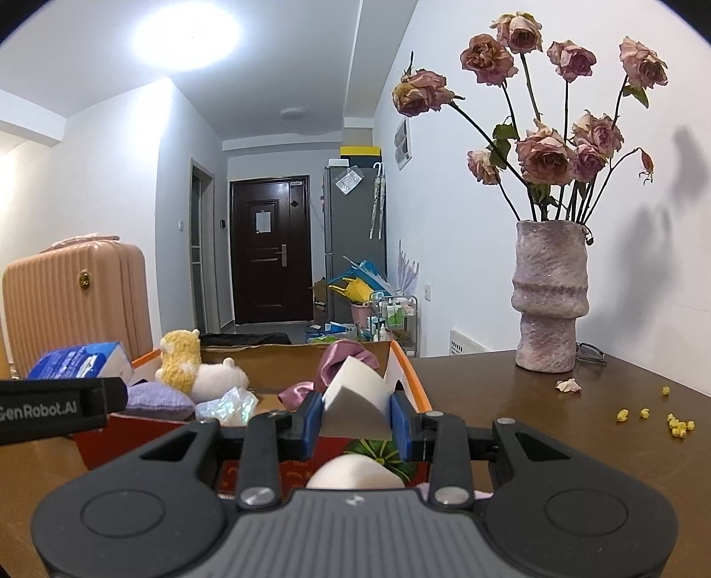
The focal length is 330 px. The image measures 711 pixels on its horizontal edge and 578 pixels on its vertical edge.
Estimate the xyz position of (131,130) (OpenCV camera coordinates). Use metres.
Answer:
(-1.981, -1.671, 2.047)

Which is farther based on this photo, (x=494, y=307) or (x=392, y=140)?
(x=392, y=140)

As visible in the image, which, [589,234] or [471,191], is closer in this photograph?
[589,234]

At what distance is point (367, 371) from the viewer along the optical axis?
14.0 cm

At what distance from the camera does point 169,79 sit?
2.020m

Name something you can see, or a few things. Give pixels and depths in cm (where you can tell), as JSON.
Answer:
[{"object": "purple cushion", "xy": [156, 398], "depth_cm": 24.1}, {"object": "yellow plush toy", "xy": [180, 360], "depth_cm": 36.1}, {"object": "clear crinkly bag", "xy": [227, 403]}, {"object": "white wedge sponge", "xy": [356, 400], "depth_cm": 12.6}, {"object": "white round sponge", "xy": [356, 474], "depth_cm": 17.4}, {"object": "petal", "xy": [569, 385], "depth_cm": 38.2}]

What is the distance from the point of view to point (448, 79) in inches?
46.38

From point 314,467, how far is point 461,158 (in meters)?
1.342

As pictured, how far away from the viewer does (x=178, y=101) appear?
2.326 meters

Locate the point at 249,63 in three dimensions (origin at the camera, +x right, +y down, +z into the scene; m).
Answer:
(-0.927, -2.227, 2.108)

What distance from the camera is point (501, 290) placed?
39.92 inches

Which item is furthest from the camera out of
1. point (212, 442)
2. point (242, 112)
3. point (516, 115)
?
point (242, 112)

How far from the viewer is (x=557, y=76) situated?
528 mm

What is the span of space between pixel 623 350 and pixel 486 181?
16.55 inches

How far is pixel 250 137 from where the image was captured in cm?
388.3

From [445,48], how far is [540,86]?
84.1 centimetres

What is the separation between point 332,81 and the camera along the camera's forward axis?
261.5 cm

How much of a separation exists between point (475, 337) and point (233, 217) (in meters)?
4.098
